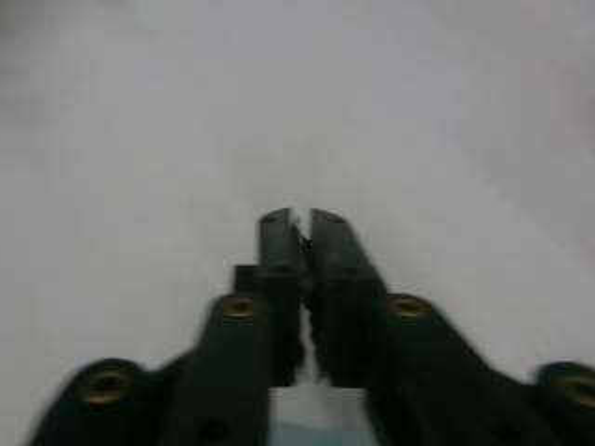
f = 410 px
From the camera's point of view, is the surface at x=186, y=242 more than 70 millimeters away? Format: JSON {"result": true}
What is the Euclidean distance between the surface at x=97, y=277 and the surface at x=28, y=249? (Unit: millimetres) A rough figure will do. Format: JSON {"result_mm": 32}
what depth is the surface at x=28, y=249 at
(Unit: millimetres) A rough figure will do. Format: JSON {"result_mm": 150}
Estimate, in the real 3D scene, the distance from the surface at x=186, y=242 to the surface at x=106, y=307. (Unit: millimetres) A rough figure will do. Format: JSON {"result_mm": 39}
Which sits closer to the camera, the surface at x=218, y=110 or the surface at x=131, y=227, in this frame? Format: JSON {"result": "surface at x=131, y=227"}
